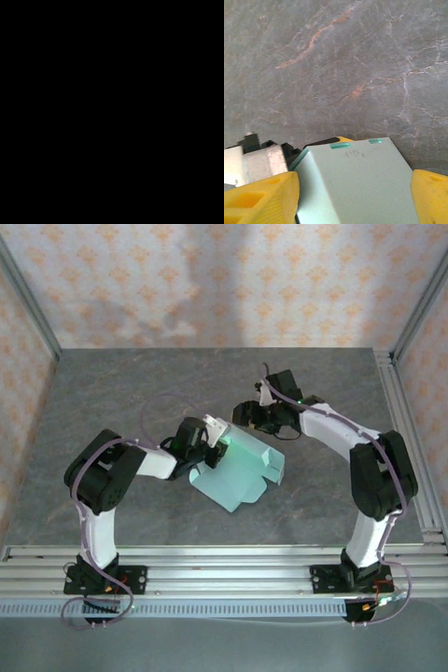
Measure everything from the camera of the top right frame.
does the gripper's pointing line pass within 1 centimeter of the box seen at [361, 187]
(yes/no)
No.
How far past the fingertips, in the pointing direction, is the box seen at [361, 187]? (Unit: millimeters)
Roughly 14 millimeters ahead of the tips.
